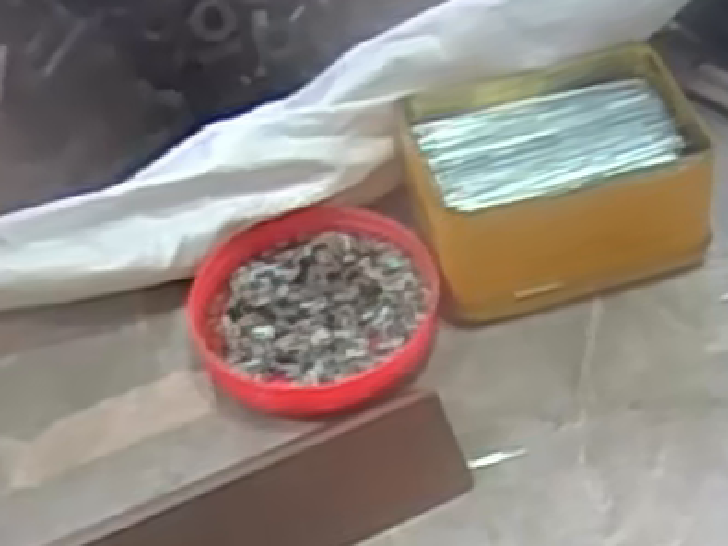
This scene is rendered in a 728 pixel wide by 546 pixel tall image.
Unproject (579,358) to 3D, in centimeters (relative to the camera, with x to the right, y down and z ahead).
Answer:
(8.2, 3.2, 50.2)

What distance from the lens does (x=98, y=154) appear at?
22.43 inches

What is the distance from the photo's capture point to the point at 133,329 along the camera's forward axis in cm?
53.9

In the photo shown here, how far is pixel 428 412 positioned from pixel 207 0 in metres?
0.211

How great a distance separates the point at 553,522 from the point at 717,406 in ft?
0.255

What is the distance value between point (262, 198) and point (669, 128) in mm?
163

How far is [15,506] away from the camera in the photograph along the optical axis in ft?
1.589

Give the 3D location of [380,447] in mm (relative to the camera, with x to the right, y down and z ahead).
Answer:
(6, 59, 458)

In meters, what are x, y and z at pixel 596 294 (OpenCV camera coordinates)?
(0.091, 0.008, 0.519)

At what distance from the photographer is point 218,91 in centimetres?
55.9

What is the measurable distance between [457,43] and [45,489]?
226 mm

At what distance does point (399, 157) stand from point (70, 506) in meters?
0.182

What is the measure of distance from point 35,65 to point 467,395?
0.230 metres

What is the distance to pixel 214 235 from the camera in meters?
0.523

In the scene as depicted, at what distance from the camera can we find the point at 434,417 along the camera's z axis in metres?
0.463

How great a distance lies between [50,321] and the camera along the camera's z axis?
55.0 cm

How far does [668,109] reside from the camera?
21.07 inches

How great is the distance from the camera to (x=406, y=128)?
1.747ft
